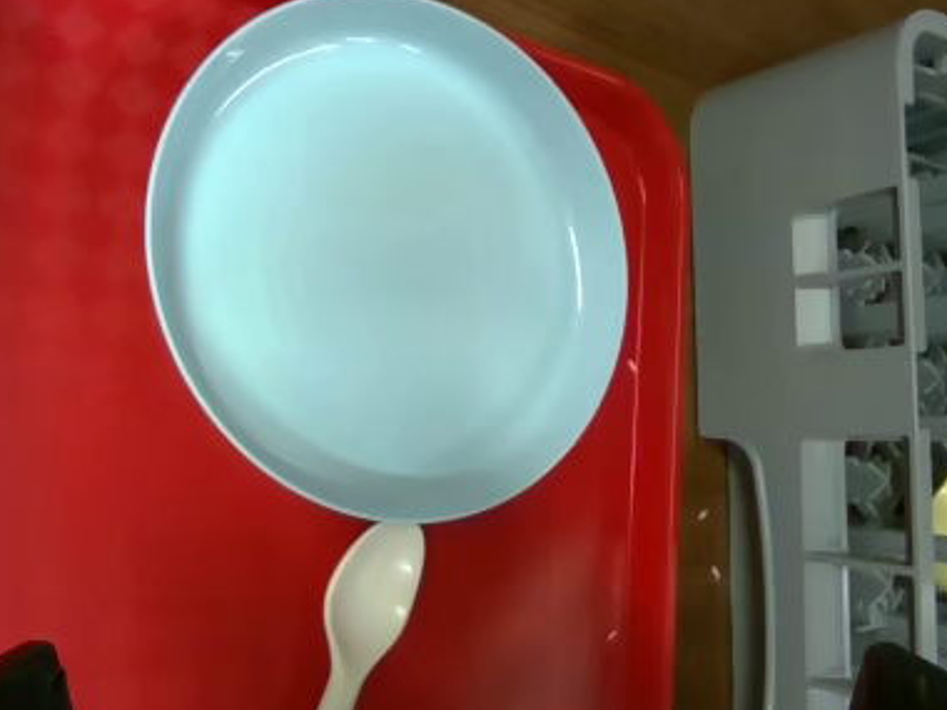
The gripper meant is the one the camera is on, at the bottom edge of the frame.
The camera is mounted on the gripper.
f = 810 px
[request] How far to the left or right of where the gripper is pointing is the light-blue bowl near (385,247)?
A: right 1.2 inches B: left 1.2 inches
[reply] B
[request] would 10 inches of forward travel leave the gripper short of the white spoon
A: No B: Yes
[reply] A
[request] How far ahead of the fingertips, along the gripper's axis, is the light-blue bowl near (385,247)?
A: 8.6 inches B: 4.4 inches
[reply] A
